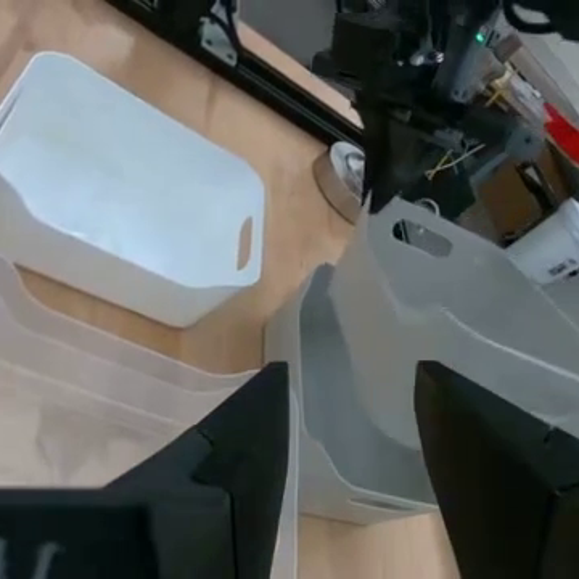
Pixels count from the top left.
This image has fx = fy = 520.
| the white basket near 118,203 left-right relation to gripper | Left |
| the white basket near 118,203 distance along gripper axis | 33 cm |
